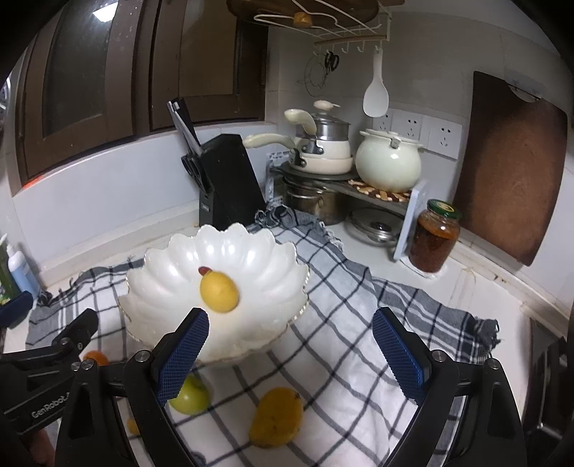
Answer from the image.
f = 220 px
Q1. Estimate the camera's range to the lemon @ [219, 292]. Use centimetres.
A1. The lemon @ [219, 292] lies at roughly 31.2 cm from the camera.

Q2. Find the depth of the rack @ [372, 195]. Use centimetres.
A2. The estimated depth of the rack @ [372, 195] from the camera is 43.5 cm.

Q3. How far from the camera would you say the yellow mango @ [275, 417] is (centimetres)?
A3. Looking through the camera, the yellow mango @ [275, 417] is about 17.3 cm away.

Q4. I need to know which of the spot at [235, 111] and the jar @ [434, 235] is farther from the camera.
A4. In terms of distance to the camera, between the spot at [235, 111] and the jar @ [434, 235] the larger belongs to the spot at [235, 111].

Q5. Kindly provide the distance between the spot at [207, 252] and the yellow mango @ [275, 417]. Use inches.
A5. From the spot at [207, 252] to the yellow mango @ [275, 417] it is 12.4 in.

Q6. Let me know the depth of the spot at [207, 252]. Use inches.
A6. The spot at [207, 252] appears at a camera distance of 15.9 in.

